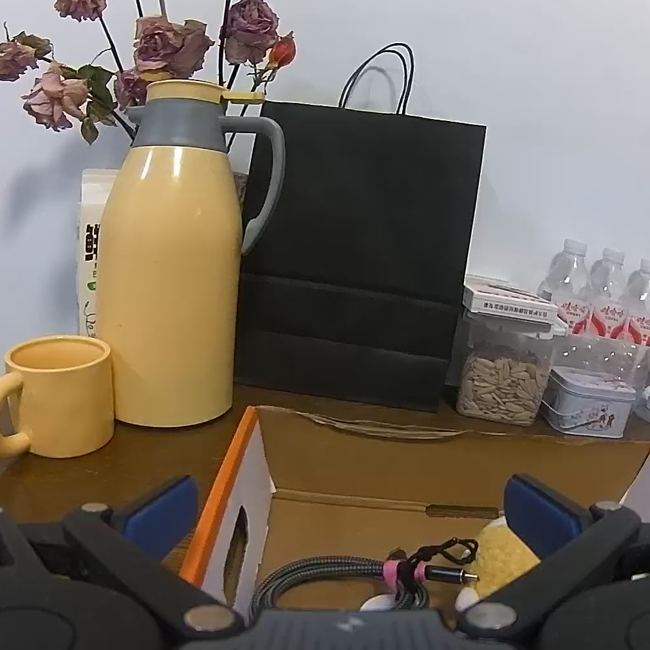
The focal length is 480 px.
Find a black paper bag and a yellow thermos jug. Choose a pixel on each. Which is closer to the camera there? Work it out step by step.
Black paper bag: pixel (351, 289), depth ≈ 52.0 cm
Yellow thermos jug: pixel (172, 242), depth ≈ 36.9 cm
Comparison: 36.9 < 52.0
Answer: yellow thermos jug
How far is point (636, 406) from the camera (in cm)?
63.3
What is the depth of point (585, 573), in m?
0.069
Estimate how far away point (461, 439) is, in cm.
33.0
